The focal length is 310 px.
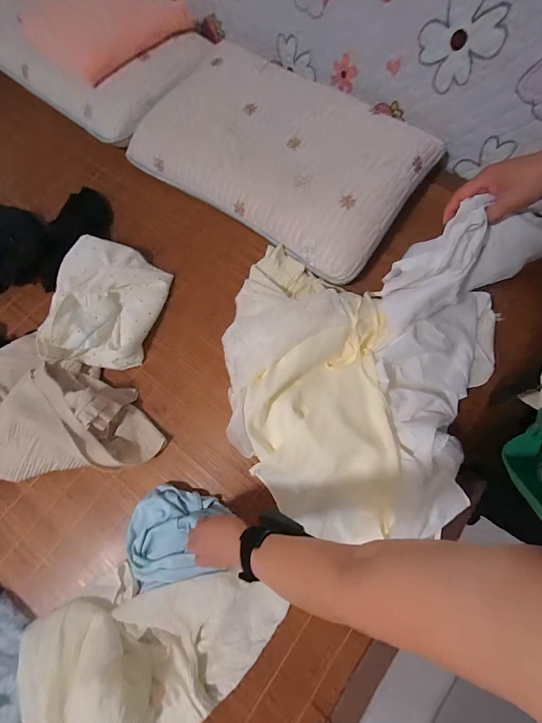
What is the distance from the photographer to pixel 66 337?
0.632 meters

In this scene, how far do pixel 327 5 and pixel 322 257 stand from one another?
0.586 m

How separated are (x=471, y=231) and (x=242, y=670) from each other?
0.746m

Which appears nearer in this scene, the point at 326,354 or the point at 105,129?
the point at 326,354

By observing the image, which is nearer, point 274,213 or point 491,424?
point 491,424

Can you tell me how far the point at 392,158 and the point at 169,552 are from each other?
2.960 feet

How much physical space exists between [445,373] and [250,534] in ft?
1.457

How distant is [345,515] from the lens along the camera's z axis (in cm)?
54.9

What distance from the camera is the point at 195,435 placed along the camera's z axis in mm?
630

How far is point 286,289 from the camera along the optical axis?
686 mm

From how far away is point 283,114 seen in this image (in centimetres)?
72.9

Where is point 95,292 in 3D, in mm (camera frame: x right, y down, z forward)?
(-367, -145, 666)

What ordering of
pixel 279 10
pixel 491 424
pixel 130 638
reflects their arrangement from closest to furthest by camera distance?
pixel 130 638, pixel 491 424, pixel 279 10

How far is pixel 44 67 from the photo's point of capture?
0.793m

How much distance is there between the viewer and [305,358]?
0.595 m

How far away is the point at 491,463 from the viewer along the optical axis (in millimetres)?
566

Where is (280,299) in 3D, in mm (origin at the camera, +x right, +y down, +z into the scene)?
(21, -126, 635)

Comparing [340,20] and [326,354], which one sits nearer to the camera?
[326,354]

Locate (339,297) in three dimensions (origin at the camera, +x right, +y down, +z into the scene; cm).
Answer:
(13.4, -12.5, 60.8)

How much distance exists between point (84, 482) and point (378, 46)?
1.138 metres

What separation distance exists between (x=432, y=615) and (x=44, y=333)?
29.00 inches

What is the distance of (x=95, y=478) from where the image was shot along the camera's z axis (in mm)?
611

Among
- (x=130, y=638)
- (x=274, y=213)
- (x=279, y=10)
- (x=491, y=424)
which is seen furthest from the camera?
(x=279, y=10)
